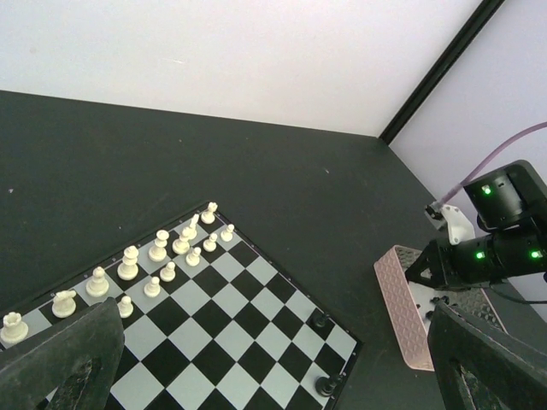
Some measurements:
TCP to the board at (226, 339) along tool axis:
6.9 in
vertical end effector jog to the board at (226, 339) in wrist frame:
7.7 in down
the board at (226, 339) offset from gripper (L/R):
2.0 in left
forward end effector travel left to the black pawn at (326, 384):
6.3 in
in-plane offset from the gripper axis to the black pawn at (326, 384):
2.0 in right / 9.6 in down
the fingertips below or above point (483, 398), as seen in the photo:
above
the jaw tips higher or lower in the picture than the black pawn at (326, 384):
higher
